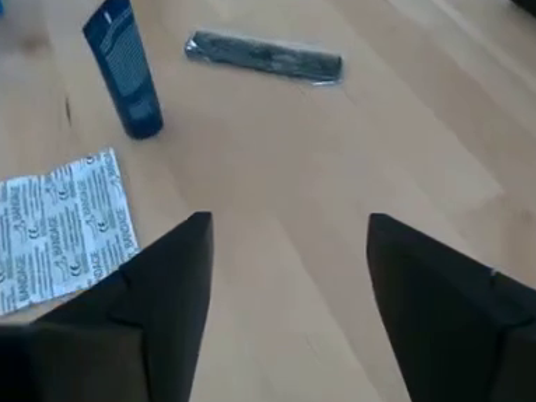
Moving leftward in the image from the grey stick at pixel x=266, y=56, is the gripper heading toward or away from the dark blue tube at pixel x=122, y=60? -> toward
Someone faces the lens and wants the foil sachet at pixel x=63, y=230. Starting from the grey stick at pixel x=266, y=56, which way should they reach, their left or right? -> right
Which of the foil sachet at pixel x=63, y=230 or the dark blue tube at pixel x=122, y=60 survives longer if the picture is cropped upward from its bottom? -> the dark blue tube
Which of the dark blue tube at pixel x=122, y=60 or the foil sachet at pixel x=63, y=230 survives longer if the picture is cropped upward from its bottom? -> the dark blue tube
Would the dark blue tube at pixel x=122, y=60 survive a crop that discards everything to the left of the gripper? -> no
